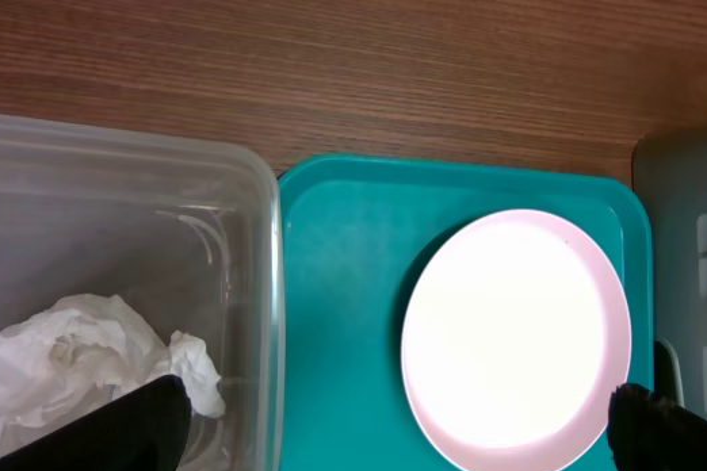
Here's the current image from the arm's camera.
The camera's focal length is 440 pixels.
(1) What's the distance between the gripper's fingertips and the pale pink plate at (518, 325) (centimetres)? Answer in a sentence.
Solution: The separation between the fingertips and the pale pink plate at (518, 325) measures 24.7 cm.
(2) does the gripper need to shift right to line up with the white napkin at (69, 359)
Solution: No.
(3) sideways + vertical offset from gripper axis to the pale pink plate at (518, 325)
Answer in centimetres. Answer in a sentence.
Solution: The gripper should go 8.7 cm to the right and 12.4 cm down.
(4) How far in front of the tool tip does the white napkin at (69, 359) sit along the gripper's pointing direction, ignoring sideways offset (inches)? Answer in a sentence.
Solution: Along where the gripper points, the separation between its tips and the white napkin at (69, 359) is 3.1 in.
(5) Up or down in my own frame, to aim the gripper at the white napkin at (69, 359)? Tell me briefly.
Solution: Move the gripper down.
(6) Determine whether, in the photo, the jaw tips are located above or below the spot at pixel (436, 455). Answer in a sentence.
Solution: The jaw tips appear above the spot at pixel (436, 455) in the photo.
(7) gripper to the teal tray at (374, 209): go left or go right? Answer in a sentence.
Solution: With respect to the fingers, the teal tray at (374, 209) is located on the left.
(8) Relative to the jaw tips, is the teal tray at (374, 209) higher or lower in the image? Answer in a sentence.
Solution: The teal tray at (374, 209) is higher in the image.
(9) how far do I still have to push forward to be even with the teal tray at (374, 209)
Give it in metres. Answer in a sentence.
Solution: Along where the gripper points, the separation between its tips and the teal tray at (374, 209) is 0.206 m.
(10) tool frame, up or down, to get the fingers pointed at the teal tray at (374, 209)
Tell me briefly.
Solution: Shift down.
